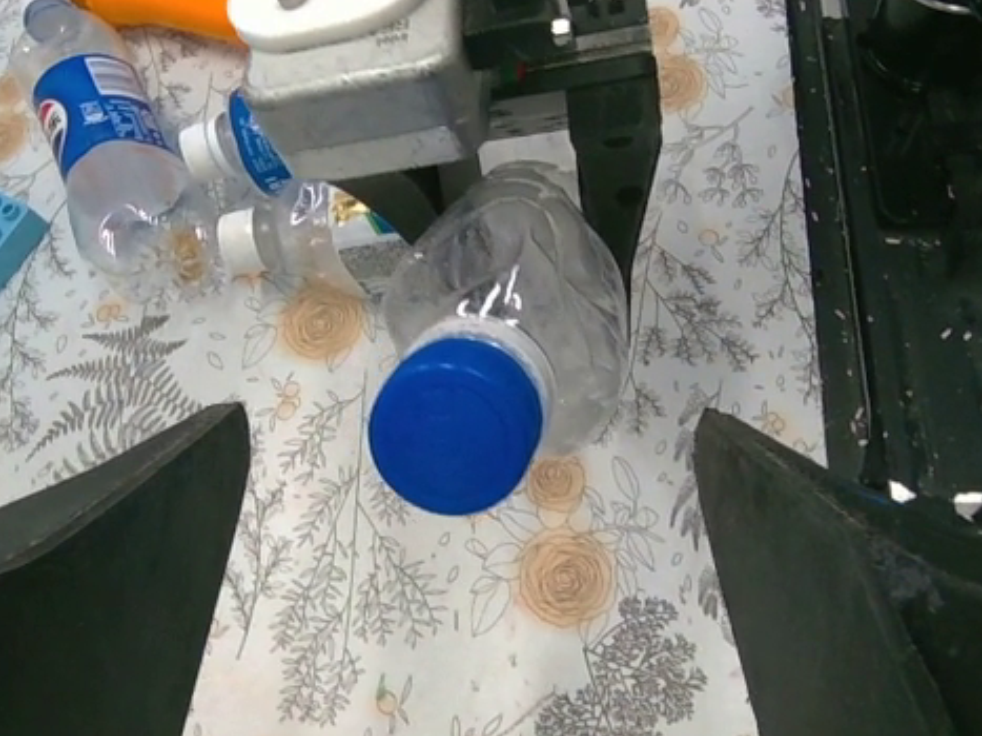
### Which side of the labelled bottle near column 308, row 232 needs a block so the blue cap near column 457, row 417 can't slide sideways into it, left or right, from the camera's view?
right

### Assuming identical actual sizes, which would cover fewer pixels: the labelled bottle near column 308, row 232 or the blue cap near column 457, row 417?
the labelled bottle

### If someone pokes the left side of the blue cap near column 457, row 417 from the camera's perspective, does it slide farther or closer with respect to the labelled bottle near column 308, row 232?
farther

